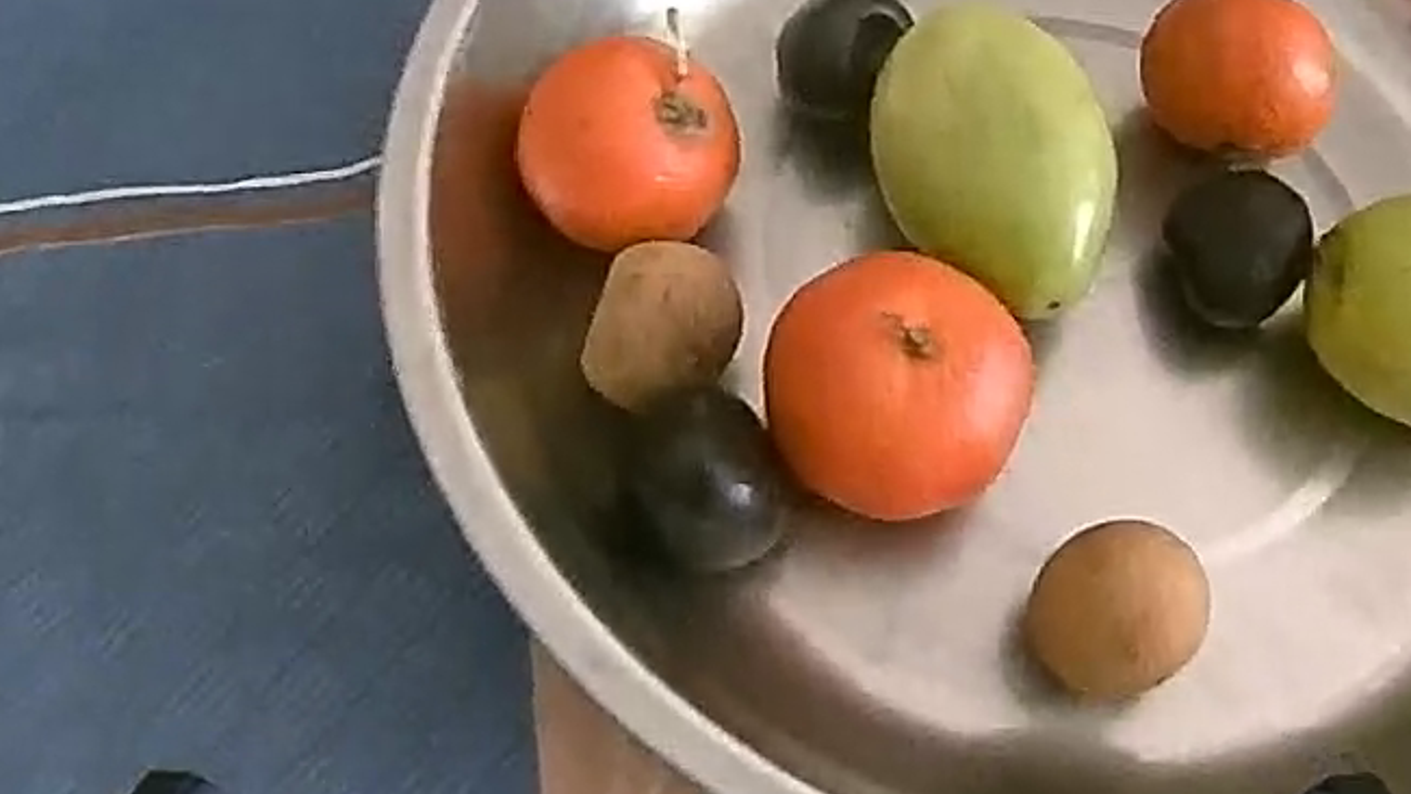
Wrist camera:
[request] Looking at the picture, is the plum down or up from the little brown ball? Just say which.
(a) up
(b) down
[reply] (a)
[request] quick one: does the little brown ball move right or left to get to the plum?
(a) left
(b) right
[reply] (a)
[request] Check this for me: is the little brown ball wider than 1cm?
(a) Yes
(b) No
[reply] (a)
